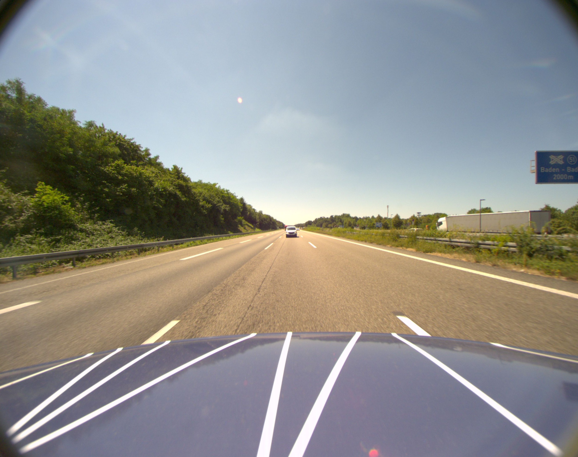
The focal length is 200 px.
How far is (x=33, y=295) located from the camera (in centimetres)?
557

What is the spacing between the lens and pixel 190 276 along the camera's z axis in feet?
24.1

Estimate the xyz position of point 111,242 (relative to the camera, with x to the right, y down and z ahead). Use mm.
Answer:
(-12644, 804, 14388)

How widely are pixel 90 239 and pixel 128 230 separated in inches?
206

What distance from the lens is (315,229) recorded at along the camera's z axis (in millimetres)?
68094

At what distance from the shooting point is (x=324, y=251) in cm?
1350

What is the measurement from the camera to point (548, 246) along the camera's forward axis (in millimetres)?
6578

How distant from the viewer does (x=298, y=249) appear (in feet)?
50.3

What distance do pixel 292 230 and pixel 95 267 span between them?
24729mm

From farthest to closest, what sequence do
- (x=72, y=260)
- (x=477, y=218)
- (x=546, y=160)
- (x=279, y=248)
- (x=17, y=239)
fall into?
1. (x=477, y=218)
2. (x=546, y=160)
3. (x=279, y=248)
4. (x=17, y=239)
5. (x=72, y=260)

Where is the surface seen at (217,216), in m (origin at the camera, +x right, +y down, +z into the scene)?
(-15.26, -3.01, 42.90)

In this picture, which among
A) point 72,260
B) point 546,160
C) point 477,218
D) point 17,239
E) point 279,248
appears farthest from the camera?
point 477,218

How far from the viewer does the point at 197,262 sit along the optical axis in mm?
10386

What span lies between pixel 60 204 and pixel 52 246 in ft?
8.95

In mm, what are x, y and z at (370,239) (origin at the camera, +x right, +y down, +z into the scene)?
(7878, 872, 19848)

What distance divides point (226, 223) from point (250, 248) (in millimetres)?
33729

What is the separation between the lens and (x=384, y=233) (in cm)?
1801

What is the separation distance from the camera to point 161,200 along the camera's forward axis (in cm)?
2114

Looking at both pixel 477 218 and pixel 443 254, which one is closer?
pixel 443 254

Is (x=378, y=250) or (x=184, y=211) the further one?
(x=184, y=211)

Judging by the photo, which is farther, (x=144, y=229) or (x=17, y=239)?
(x=144, y=229)

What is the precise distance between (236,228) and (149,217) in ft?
103

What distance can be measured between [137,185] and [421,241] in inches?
956
